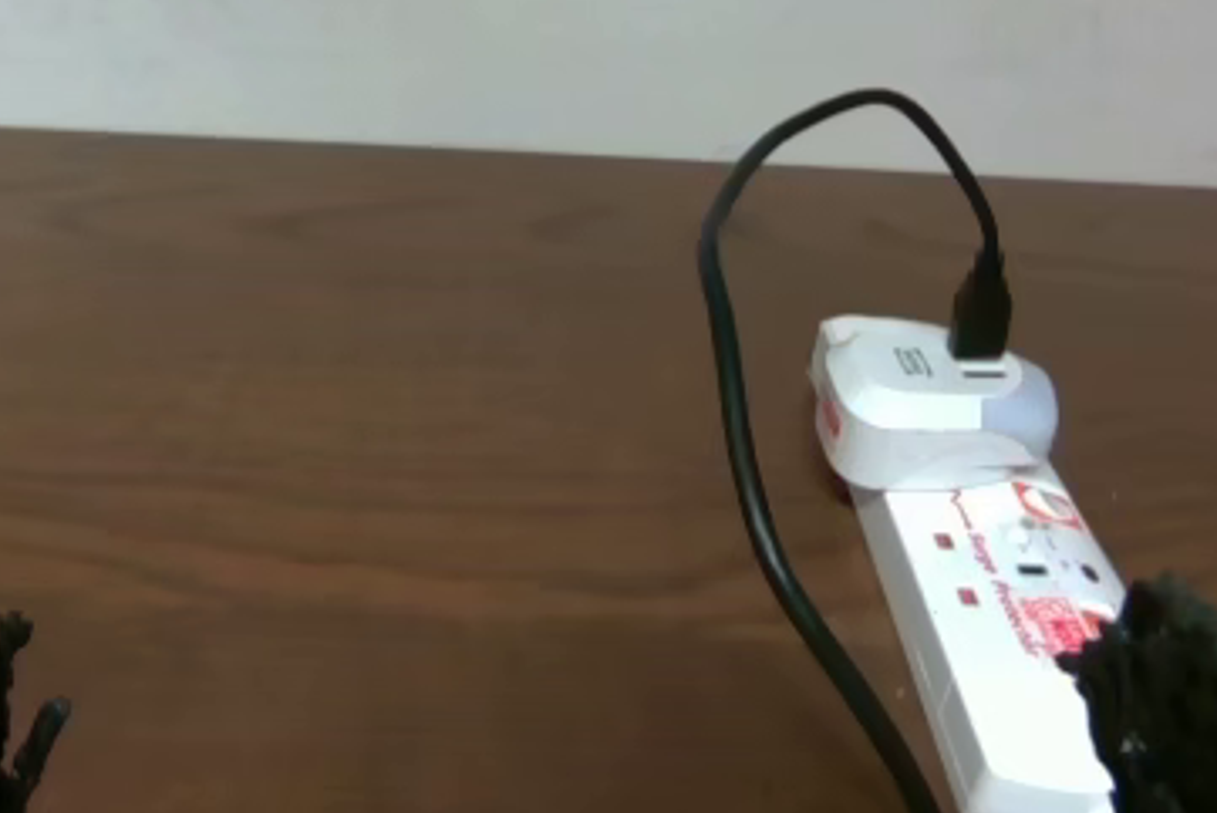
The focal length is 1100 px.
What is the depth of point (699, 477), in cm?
38.3
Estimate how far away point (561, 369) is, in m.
0.437
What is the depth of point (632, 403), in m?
0.420
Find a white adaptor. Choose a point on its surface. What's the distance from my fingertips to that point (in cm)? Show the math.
Where the fingertips would meet: at (527, 704), depth ≈ 9.5 cm
White adaptor: at (932, 423), depth ≈ 33.1 cm
Ahead = object depth - fingertip depth = 33.1 - 9.5 = 23.6 cm
Right of the fingertips ≈ 12.2 cm
Down from the fingertips ≈ 0.2 cm
Total distance = sqrt(ahead^2 + right^2 + down^2) = sqrt(23.6^2 + 12.2^2 + 0.2^2) = 26.6 cm
